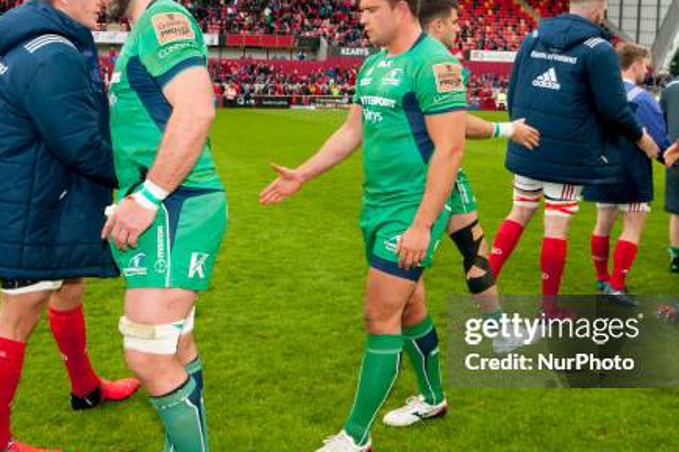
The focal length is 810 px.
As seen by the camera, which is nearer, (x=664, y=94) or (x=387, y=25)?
(x=387, y=25)

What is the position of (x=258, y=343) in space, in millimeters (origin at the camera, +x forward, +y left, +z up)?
(5550, 556, -809)

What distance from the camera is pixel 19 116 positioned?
3433mm

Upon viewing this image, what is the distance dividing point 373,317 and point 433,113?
96 centimetres

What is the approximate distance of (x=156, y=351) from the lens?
3033 mm

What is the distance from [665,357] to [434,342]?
1.97m

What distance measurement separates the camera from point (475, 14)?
166 ft

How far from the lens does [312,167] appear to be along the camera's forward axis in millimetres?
3999

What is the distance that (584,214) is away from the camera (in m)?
11.0

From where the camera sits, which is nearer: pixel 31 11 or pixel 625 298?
pixel 31 11

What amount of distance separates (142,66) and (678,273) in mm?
6265

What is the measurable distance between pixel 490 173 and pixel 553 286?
956cm

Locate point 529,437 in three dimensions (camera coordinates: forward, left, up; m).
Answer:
(4.03, -0.96, -1.07)

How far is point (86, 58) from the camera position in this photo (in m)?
3.58

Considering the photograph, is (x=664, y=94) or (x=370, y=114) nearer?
(x=370, y=114)

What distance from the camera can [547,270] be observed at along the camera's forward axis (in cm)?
554

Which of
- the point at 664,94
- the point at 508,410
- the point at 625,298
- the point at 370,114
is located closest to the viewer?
the point at 370,114

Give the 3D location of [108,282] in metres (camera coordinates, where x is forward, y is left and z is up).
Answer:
(7.19, 2.04, -0.50)

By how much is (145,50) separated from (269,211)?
799cm

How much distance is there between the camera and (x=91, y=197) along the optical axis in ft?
11.8

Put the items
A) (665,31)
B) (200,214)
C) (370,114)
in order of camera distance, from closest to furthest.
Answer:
(200,214), (370,114), (665,31)

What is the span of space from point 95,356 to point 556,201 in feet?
10.6

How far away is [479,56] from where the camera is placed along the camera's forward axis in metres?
44.8
